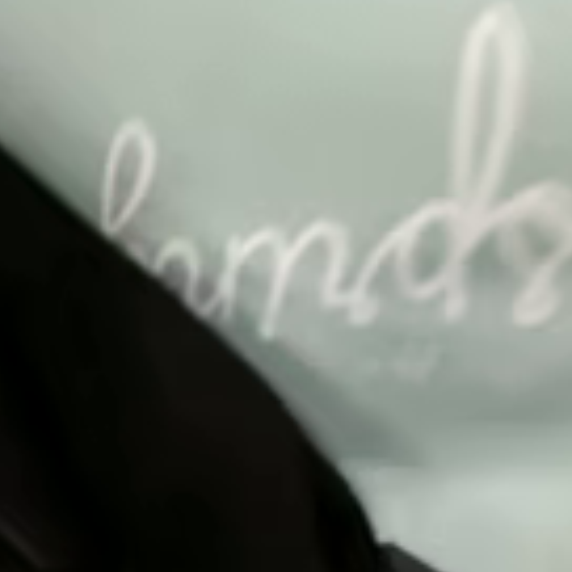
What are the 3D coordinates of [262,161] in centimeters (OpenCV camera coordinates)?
(-0.4, -2.1, 17.0)

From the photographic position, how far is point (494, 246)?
0.157m

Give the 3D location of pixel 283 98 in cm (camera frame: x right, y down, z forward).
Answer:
(0.0, -3.0, 16.2)

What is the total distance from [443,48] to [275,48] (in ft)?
0.092

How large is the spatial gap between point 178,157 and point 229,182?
0.035 feet

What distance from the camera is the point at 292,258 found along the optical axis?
17.7 centimetres

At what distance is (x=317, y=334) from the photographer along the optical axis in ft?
0.600

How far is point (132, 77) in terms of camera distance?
0.175 metres

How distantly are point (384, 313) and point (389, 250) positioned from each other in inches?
0.51

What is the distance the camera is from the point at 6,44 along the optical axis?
185 mm

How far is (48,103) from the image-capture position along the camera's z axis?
187 millimetres

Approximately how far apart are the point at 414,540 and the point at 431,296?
5.9cm

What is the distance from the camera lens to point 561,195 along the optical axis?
147 millimetres

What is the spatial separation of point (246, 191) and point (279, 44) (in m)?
0.028

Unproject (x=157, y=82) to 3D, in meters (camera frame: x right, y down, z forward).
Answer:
(-0.022, -0.035, 0.172)

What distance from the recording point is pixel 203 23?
16.2cm

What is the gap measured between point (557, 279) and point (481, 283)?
0.041 ft

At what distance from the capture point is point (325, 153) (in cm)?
16.3
